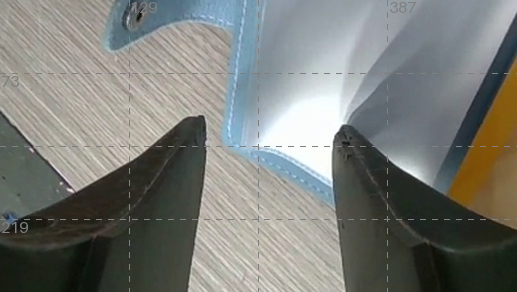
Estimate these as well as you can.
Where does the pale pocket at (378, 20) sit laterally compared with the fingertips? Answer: Right 29 millimeters.
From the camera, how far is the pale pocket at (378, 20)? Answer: ~131 millimeters.
